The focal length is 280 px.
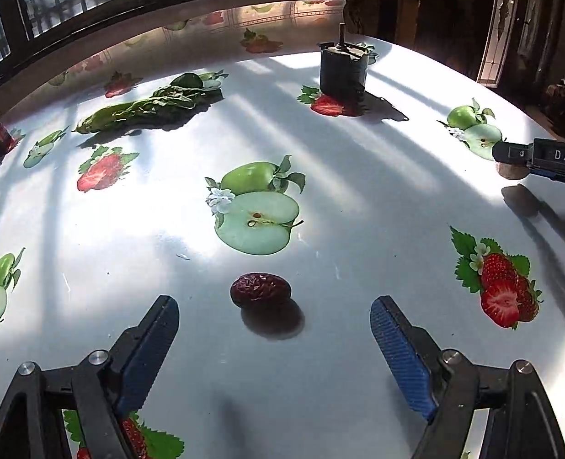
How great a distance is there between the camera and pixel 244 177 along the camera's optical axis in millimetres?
222

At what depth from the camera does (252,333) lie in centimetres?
14.6

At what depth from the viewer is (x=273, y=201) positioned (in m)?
0.204

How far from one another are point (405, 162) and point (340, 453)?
0.737 feet

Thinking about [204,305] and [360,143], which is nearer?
[204,305]

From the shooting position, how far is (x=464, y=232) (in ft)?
0.590

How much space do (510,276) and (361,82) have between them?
0.260 meters

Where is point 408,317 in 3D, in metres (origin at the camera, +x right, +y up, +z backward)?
(0.073, -0.051, -0.146)

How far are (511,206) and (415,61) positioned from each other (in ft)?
0.904

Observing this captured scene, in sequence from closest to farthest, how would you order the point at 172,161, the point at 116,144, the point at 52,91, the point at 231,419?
the point at 231,419 → the point at 172,161 → the point at 116,144 → the point at 52,91

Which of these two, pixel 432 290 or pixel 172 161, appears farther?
pixel 172 161

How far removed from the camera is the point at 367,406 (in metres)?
0.118

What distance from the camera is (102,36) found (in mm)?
721

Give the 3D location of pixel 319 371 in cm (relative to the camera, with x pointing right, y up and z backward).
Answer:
(1.9, -7.3, -13.2)

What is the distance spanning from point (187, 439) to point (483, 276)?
206 millimetres

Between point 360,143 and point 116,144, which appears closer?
point 360,143

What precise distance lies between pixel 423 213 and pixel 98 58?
1.907 ft

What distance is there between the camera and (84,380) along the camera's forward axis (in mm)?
55

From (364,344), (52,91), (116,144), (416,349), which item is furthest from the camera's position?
(52,91)

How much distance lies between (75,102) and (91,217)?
0.367 metres

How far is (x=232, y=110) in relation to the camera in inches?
11.53

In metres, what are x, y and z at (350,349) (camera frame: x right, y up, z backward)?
(0.036, -0.064, -0.138)

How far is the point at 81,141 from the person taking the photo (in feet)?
0.946
